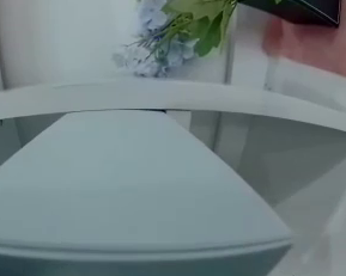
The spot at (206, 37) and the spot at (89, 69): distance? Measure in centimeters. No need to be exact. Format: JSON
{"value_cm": 20}
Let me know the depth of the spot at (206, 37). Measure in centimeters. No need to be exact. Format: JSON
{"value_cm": 25}
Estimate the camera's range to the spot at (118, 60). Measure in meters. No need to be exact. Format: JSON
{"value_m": 0.24}
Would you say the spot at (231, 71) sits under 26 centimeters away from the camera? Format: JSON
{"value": false}
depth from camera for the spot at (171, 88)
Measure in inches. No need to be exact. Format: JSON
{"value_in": 4}
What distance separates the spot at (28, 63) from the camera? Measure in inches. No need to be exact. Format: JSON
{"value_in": 11}
